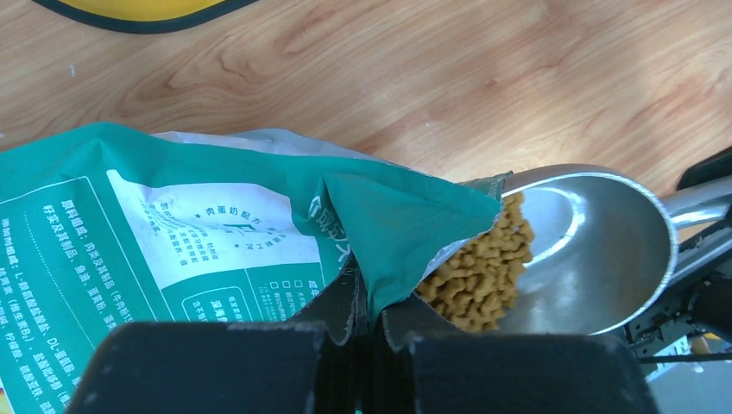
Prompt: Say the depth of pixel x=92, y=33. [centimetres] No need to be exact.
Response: Approximately 24 cm.

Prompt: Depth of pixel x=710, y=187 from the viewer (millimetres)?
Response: The camera is 139 mm from pixel x=710, y=187.

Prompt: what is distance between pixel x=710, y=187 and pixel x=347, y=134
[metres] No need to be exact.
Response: Approximately 0.22 m.

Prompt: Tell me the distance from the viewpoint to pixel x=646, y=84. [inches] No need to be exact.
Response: It's 13 in away.

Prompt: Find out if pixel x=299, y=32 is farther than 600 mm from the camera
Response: No

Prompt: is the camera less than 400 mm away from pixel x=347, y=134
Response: Yes

